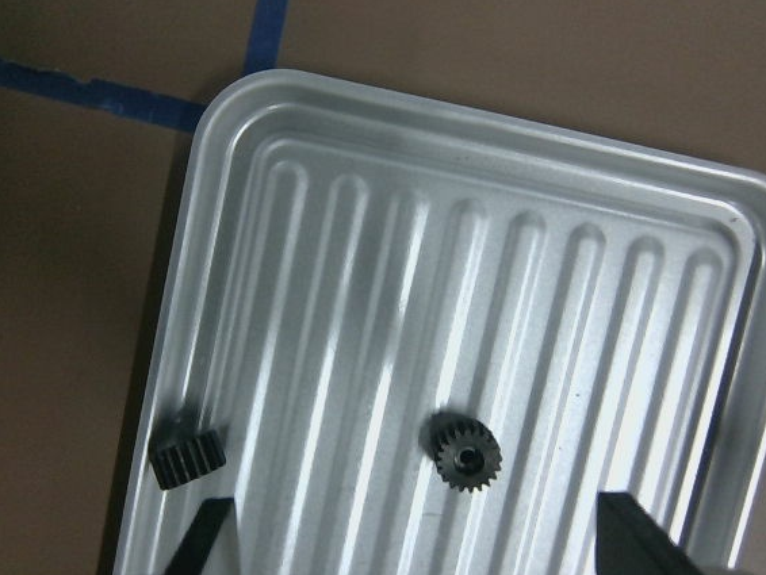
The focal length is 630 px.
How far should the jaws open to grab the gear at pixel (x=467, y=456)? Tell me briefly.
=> 0.8 inches wide.
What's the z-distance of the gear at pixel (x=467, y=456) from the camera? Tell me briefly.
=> 8.2 inches.
